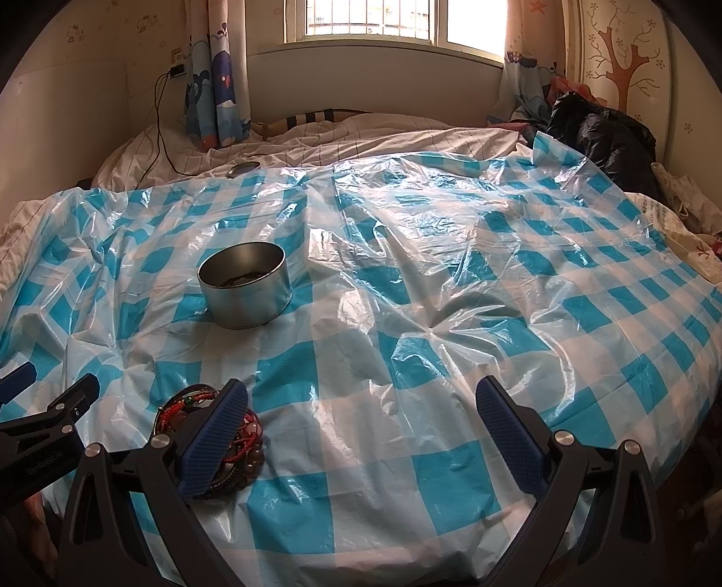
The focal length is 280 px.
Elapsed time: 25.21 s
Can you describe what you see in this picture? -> A blue and white checkered plastic sheet is spread over a bed-like surface, with a metal bowl and a bundle of beaded and red cords on it, black gripper fingers in front, and a window with cartoon-print curtains behind.
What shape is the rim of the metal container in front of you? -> Round
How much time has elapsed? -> 25.21 s
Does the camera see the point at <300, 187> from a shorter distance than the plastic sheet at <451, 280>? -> no
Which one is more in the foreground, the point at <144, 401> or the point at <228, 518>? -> point at <228, 518>
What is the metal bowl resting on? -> A blue and white checkered plastic sheet
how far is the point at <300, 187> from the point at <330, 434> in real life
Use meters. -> 0.513
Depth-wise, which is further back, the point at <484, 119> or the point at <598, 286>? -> point at <484, 119>
